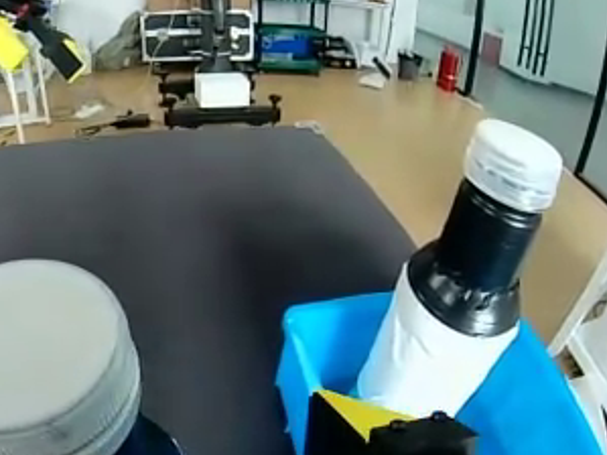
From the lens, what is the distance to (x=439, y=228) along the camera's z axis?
1.979 meters

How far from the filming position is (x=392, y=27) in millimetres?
4393

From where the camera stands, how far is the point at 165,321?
31.2cm

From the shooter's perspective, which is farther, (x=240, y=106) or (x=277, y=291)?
(x=240, y=106)

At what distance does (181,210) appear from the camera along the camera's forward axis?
1.433 ft

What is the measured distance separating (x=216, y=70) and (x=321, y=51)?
1876 millimetres

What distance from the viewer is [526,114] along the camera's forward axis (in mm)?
3370

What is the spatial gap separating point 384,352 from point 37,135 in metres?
2.677

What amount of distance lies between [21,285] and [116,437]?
3.1cm

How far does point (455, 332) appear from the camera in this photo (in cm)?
16.6

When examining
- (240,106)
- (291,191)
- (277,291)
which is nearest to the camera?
(277,291)

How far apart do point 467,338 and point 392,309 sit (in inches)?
1.71

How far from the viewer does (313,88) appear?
3403 mm

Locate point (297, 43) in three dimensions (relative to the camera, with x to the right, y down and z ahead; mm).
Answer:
(28, -1688, 3752)

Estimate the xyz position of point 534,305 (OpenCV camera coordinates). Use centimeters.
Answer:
(101.6, 30.1, 162.6)

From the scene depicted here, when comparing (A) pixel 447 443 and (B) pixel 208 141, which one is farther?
(B) pixel 208 141

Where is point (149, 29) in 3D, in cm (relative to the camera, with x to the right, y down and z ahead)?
(-114.2, -162.7, 305.1)

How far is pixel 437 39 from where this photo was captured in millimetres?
4237

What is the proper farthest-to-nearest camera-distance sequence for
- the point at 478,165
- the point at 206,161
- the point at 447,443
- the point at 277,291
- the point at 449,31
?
the point at 449,31 → the point at 206,161 → the point at 277,291 → the point at 478,165 → the point at 447,443

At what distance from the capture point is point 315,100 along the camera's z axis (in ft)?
10.325

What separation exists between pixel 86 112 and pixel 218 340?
9.025 ft

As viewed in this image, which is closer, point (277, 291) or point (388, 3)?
point (277, 291)

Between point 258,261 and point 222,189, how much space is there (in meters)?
0.130
